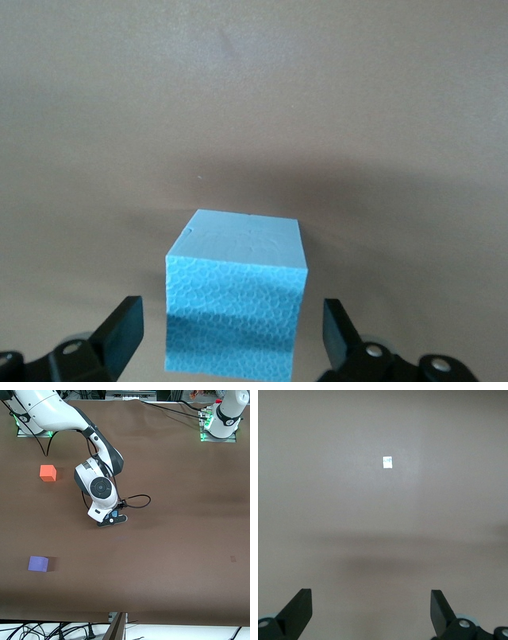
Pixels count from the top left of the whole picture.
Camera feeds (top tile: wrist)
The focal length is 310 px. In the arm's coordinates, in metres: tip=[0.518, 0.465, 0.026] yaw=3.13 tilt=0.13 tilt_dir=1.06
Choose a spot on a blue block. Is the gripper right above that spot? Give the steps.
Blue block: pixel (237, 303)
Going straight down, the gripper lands at: (235, 304)
Offset right in the picture ≈ 0.006 m
Offset up in the picture ≈ 0.025 m
Picture right, in the arm's axes = (cos(yaw), sin(yaw)) = (cos(3.13), sin(3.13)) = (-1.000, 0.012)
Picture up, in the arm's axes = (-sin(yaw), cos(yaw)) = (-0.012, -1.000)
Move = offset right · picture right + offset up · picture up = 0.006 · (-1.000, 0.012) + 0.025 · (-0.012, -1.000) = (-0.006, -0.025) m
New position = tip + move = (0.518, 0.465) + (-0.006, -0.025) = (0.512, 0.440) m
Length of the move = √((-0.006)² + (-0.025)²) = 0.026 m
Lined up (within 0.02 m)? 0.026 ≥ 0.02, so no
